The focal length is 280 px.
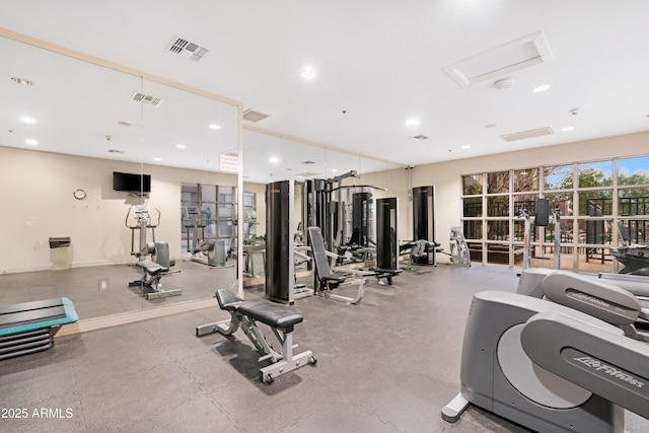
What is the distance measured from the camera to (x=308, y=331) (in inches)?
127

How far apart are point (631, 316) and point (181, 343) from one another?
12.2 ft

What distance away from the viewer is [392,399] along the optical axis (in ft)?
6.57

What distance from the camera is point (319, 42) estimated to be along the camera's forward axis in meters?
2.93

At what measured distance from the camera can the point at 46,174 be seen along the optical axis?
11.8ft

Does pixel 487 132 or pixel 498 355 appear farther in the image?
pixel 487 132

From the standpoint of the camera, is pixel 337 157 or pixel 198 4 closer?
pixel 198 4

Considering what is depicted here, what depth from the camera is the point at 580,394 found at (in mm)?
1486

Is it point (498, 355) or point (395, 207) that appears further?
point (395, 207)

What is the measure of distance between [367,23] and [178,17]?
68.1 inches

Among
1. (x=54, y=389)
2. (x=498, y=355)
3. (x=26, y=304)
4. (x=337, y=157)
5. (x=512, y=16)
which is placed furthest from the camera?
(x=337, y=157)

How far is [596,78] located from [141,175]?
628 centimetres

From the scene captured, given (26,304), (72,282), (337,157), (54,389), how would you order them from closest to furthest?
(54,389) < (26,304) < (72,282) < (337,157)

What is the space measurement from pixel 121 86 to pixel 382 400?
458 centimetres

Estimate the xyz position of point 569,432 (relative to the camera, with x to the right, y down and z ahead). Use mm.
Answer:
(1309, 1154, 1512)

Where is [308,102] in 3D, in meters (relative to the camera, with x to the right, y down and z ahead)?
(-0.25, -1.79, 4.45)

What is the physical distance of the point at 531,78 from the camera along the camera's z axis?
12.2 ft

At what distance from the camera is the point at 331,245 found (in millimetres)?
5797

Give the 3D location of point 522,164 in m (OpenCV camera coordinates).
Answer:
(5.22, -1.36, 7.45)

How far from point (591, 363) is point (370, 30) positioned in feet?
9.76

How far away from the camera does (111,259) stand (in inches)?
165

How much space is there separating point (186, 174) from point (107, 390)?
3.35 metres

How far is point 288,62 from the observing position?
10.9 feet
